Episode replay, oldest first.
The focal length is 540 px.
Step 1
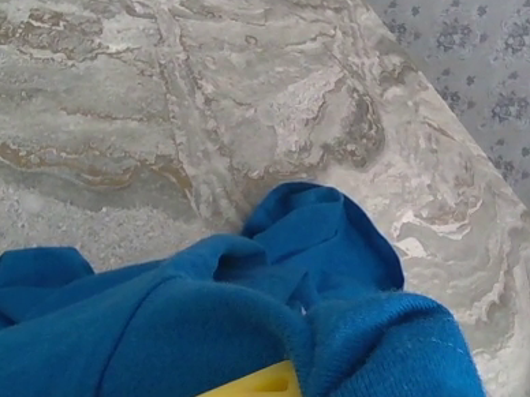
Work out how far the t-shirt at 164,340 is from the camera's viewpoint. 12.6 cm.
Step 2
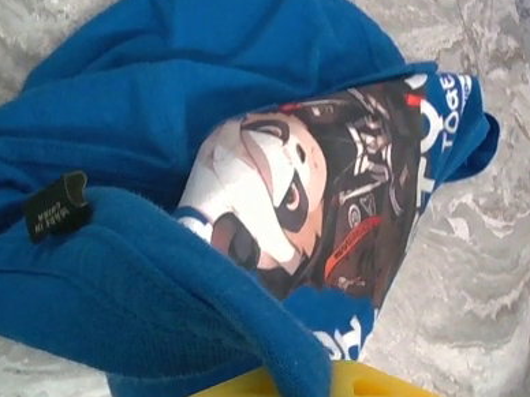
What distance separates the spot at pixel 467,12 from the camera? 52.2 cm.
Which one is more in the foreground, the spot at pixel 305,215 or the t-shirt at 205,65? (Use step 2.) The spot at pixel 305,215.
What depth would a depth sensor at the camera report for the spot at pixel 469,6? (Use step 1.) 63.6 cm.
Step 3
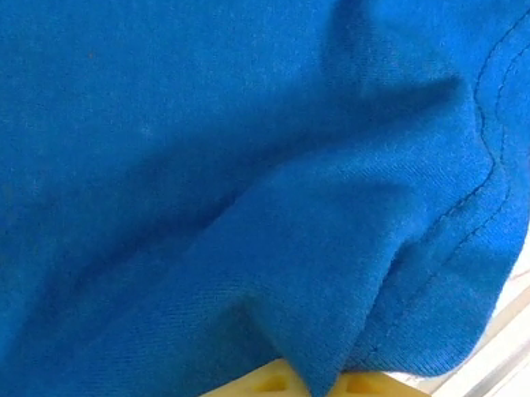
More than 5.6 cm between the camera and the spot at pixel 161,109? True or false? True.
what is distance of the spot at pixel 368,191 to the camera 10.6 cm.
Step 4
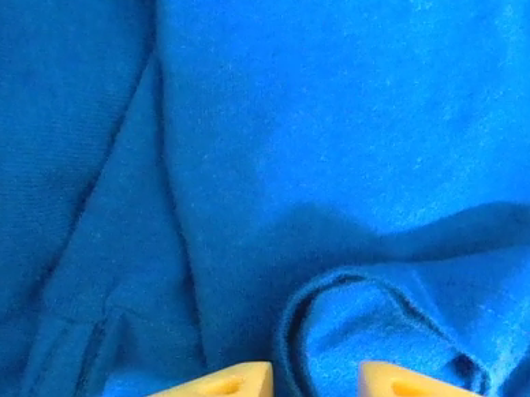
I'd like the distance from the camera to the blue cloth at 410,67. 10.8 cm.
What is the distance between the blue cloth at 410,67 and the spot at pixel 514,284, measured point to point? 5.8 cm.
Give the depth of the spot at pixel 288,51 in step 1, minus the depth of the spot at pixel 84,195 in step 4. 41.5 cm.
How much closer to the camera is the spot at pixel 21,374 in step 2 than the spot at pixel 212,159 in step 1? 15.7 cm.
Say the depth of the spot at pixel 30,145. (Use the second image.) 21.5 cm.
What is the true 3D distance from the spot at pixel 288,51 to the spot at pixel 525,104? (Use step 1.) 32.8 cm.
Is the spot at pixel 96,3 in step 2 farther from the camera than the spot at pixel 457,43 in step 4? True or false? True.
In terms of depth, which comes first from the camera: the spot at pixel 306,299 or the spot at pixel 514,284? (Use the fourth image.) The spot at pixel 306,299.
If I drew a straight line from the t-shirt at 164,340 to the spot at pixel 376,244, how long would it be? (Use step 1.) 28.6 cm.
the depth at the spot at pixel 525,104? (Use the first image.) 63.7 cm.
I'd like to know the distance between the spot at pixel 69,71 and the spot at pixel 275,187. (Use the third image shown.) 5.0 cm.
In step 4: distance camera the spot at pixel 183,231 9.6 cm.
